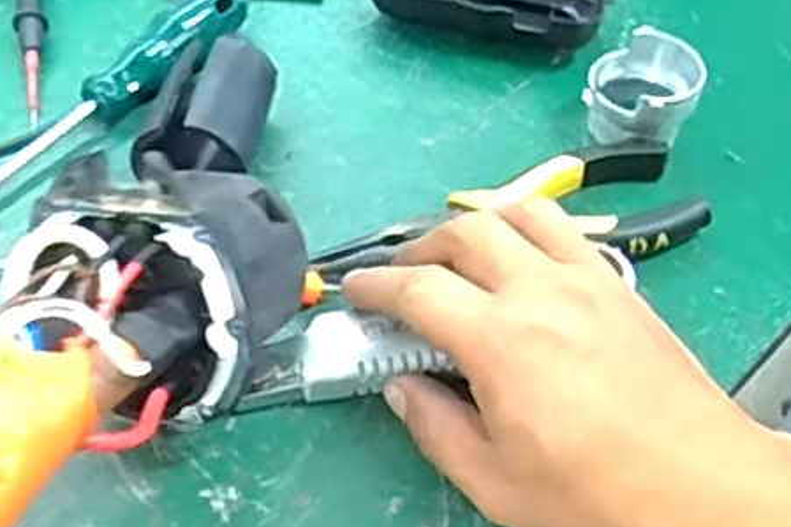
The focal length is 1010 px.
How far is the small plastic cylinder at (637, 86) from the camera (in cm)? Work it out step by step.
Endpoints: (583, 88), (704, 87)
Actual size ≈ 5.1 cm
Size in pixels = √((704 - 583)² + (88 - 87)²) = 121 px
Depth = focal length × actual size / size in pixels = 1010 × 5.1 / 121 = 42.6 cm
